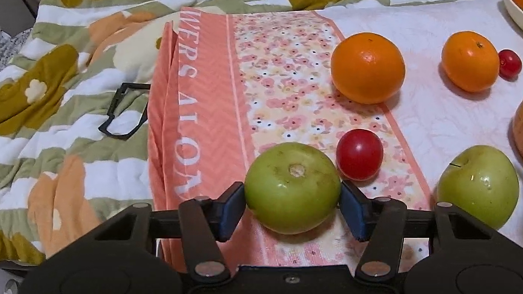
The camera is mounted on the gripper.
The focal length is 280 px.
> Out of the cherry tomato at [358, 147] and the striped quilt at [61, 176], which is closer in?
The nearer one is the cherry tomato.
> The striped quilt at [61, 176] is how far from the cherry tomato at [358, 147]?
Around 549 millimetres, point to point.
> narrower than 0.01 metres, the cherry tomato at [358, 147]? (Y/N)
N
